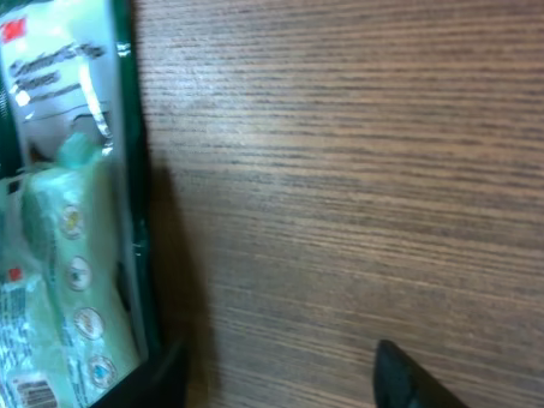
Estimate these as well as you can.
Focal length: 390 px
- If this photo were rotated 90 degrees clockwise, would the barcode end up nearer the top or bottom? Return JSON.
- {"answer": "top"}
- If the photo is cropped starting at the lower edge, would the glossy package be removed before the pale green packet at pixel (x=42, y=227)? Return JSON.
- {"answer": "no"}
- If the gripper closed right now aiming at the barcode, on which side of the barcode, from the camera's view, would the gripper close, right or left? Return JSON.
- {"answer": "right"}
